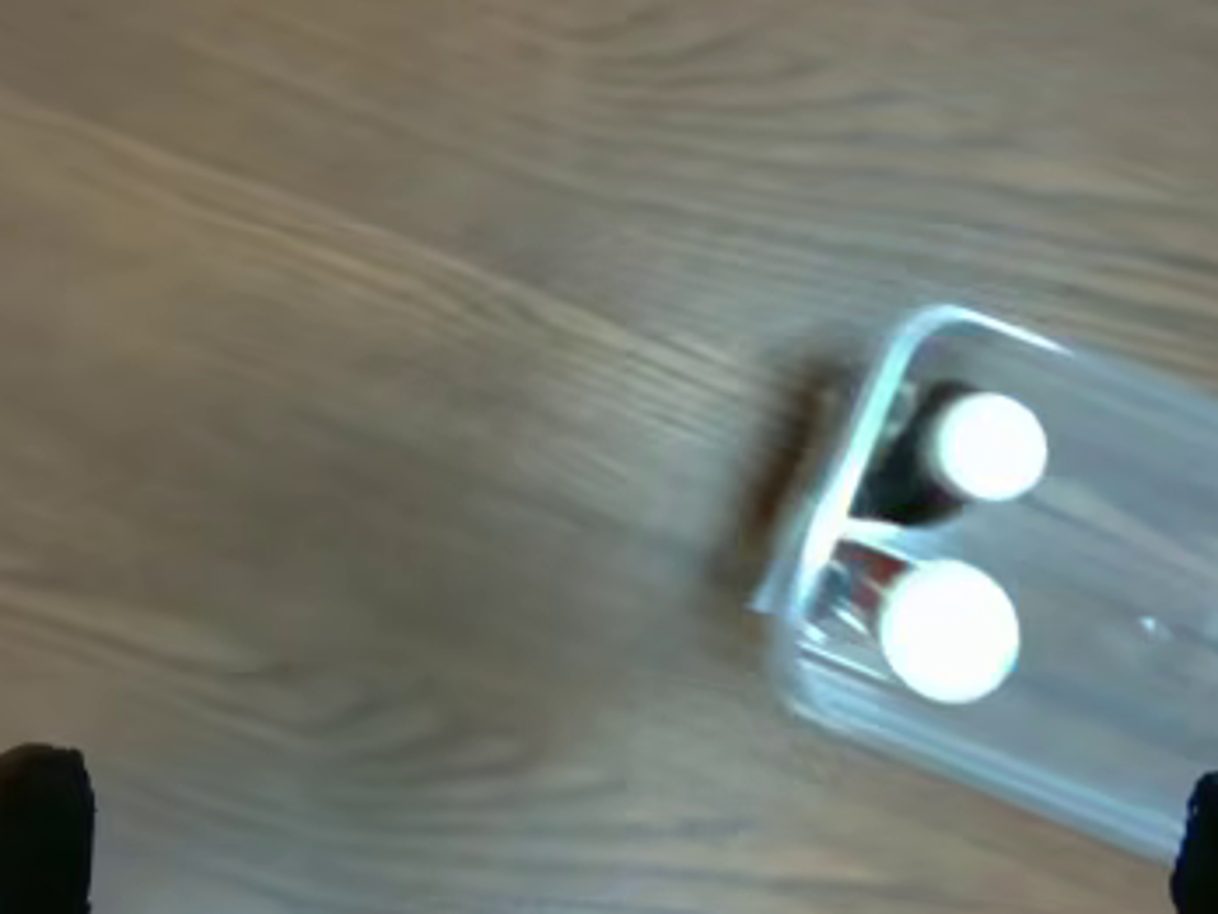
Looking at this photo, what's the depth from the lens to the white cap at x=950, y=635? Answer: About 29.4 centimetres from the camera.
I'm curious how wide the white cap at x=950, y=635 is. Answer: Looks like 3.5 centimetres.
